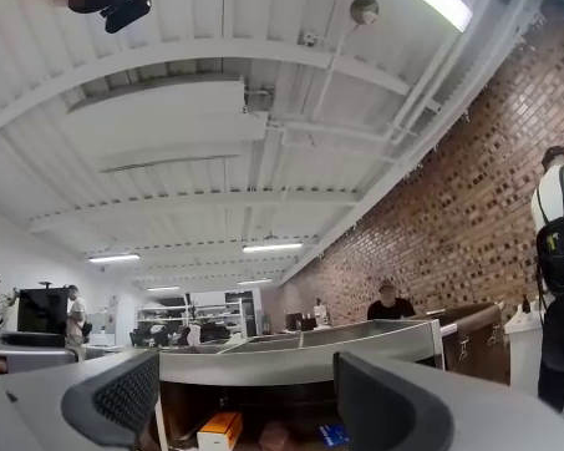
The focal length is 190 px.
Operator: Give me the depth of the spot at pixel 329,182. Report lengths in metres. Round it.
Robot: Looks like 2.9 metres.
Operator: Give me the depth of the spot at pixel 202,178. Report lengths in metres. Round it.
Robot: Looks like 2.2 metres.
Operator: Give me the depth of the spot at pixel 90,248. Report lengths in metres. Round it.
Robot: Looks like 2.8 metres.
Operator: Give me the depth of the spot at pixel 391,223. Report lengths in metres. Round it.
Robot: Looks like 2.5 metres.
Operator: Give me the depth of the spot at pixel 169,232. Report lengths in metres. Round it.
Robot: Looks like 3.1 metres.
